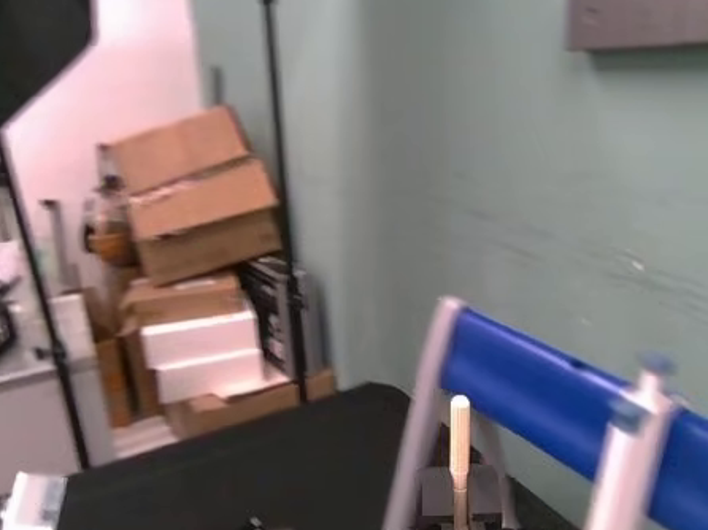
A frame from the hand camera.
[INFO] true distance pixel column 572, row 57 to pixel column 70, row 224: 87 inches
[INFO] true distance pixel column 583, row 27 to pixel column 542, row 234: 13 inches
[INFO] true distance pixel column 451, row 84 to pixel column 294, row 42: 28 inches
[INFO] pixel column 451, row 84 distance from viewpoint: 44 inches
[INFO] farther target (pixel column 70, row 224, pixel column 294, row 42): pixel column 70, row 224
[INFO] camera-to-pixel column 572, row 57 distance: 34 inches
